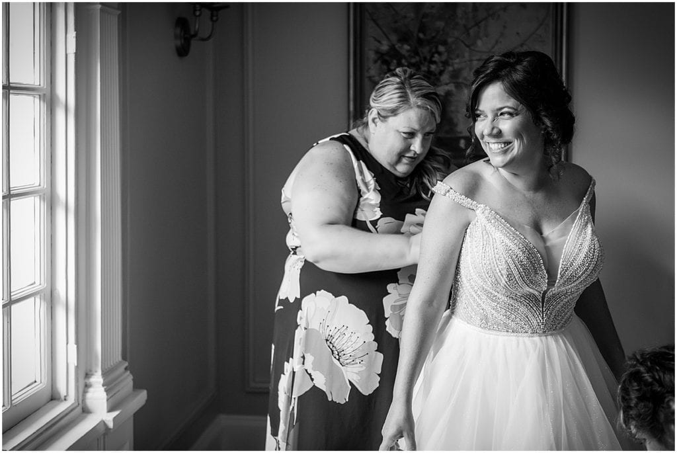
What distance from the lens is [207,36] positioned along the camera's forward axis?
10.6 ft

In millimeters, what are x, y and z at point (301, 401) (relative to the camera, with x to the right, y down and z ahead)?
(-103, 482, 1979)

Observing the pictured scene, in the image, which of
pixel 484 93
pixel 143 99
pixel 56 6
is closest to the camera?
pixel 484 93

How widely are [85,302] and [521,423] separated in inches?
49.6

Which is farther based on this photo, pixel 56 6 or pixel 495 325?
pixel 56 6

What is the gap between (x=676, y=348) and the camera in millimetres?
1433

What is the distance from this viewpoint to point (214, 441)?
3373 mm

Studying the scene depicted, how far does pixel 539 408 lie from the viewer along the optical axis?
59.7 inches

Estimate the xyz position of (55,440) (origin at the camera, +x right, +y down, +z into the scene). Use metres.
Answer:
(-0.74, 0.56, 1.88)

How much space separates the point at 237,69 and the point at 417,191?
158 centimetres

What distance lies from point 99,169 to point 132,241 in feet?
1.28

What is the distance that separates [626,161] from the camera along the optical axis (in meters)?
3.14

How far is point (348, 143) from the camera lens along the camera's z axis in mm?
1961

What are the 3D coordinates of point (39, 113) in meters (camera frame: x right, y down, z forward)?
(-0.80, -0.30, 1.91)

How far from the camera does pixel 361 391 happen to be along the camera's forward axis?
1.94 metres

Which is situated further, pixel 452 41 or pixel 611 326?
pixel 452 41

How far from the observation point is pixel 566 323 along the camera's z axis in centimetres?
164

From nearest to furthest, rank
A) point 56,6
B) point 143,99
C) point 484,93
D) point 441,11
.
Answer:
point 484,93
point 56,6
point 143,99
point 441,11

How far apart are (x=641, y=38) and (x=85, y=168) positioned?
7.83 feet

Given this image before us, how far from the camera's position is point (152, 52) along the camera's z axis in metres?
2.53

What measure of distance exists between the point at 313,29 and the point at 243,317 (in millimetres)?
1377

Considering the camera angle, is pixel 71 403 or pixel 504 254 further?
pixel 71 403

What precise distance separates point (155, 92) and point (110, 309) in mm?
840
